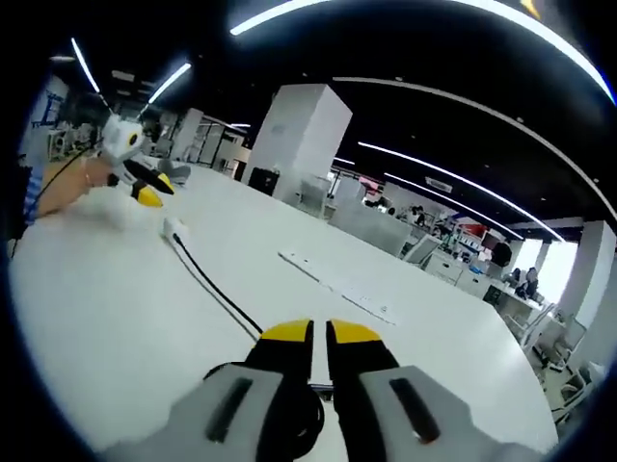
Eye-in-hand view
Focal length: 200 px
What's the depth to the spot at column 259, row 139? A rough figure will do.
around 3.3 m

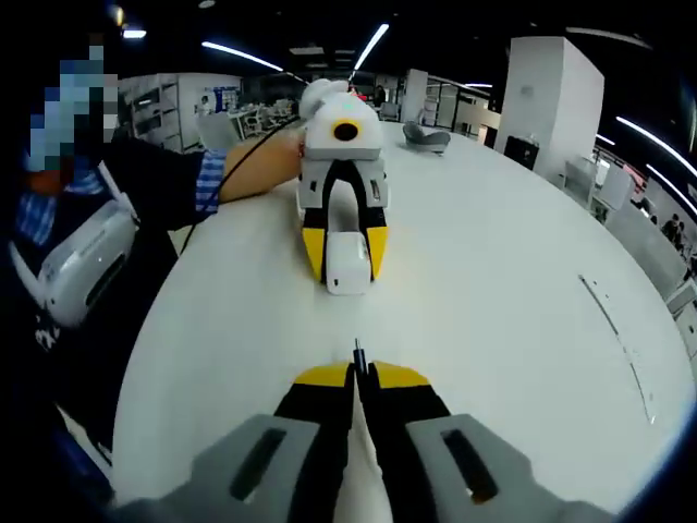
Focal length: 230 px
What's the depth to the spot at column 513, row 119? A rough figure will do.
around 2.1 m

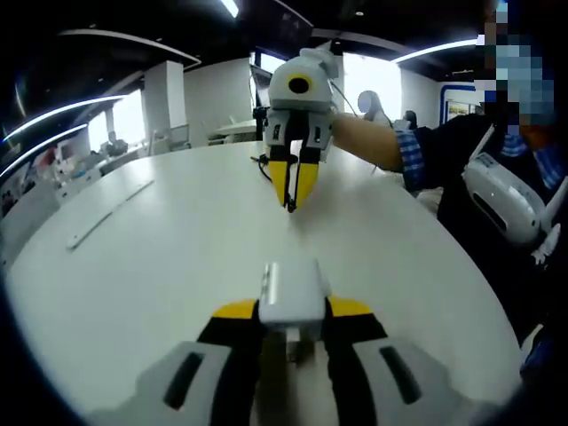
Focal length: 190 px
What's the depth to the spot at column 235, row 202? A rough figure will do.
around 0.3 m

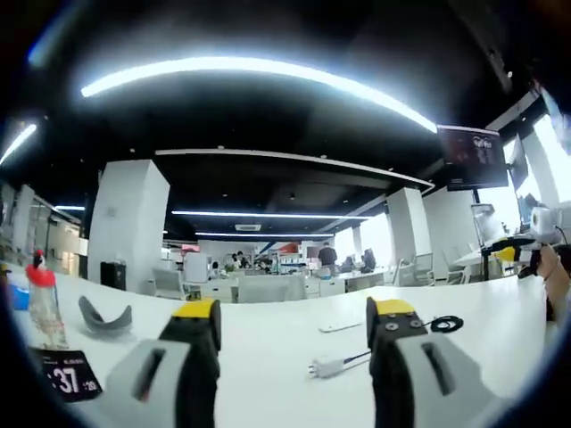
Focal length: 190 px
What's the depth to the spot at column 442, row 166? A rough figure will do.
around 3.4 m

